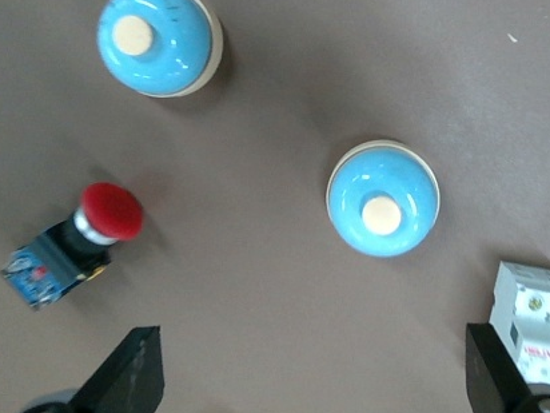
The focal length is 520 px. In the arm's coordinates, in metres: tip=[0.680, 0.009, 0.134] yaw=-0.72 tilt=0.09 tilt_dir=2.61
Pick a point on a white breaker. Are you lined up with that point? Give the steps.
White breaker: pixel (541, 329)
Where the gripper would land: (343, 231)
Error right in the image ≈ 0.098 m
Error up in the image ≈ -0.042 m
Image right, in the arm's axes = (cos(yaw), sin(yaw)) = (cos(-0.72), sin(-0.72)) = (0.752, -0.659)
Image up, in the arm's axes = (-sin(yaw), cos(yaw)) = (0.659, 0.752)
Move = error right × image right + error up × image up = 0.098 × (0.752, -0.659) + (-0.042) × (0.659, 0.752) = (0.046, -0.096) m
Goal = tip + move = (0.680, 0.009) + (0.046, -0.096) = (0.726, -0.087) m
Length of the move = √(0.046² + (-0.096)²) = 0.106 m
Lined up (within 0.02 m)? 0.106 ≥ 0.02, so no
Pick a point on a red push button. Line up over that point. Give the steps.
Red push button: pixel (83, 230)
Where the gripper would land: (343, 231)
Error right in the image ≈ -0.145 m
Error up in the image ≈ -0.002 m
Image right, in the arm's axes = (cos(yaw), sin(yaw)) = (cos(-0.72), sin(-0.72)) = (0.752, -0.659)
Image up, in the arm's axes = (-sin(yaw), cos(yaw)) = (0.659, 0.752)
Move = error right × image right + error up × image up = -0.145 × (0.752, -0.659) + (-0.002) × (0.659, 0.752) = (-0.110, 0.094) m
Goal = tip + move = (0.680, 0.009) + (-0.110, 0.094) = (0.570, 0.103) m
Length of the move = √((-0.110)² + 0.094²) = 0.145 m
Lined up before the move (within 0.02 m)? 0.145 ≥ 0.02, so no
